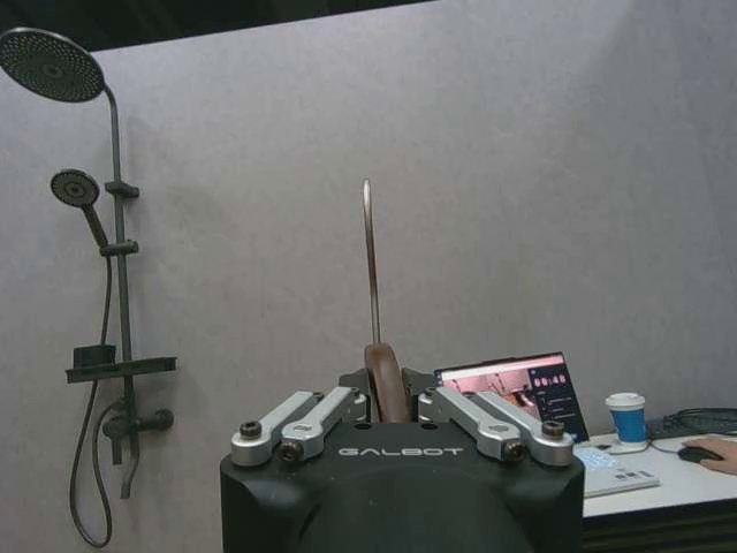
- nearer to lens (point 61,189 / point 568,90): Point 61,189
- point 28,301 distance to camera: 1.43 m
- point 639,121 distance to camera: 1.44 m
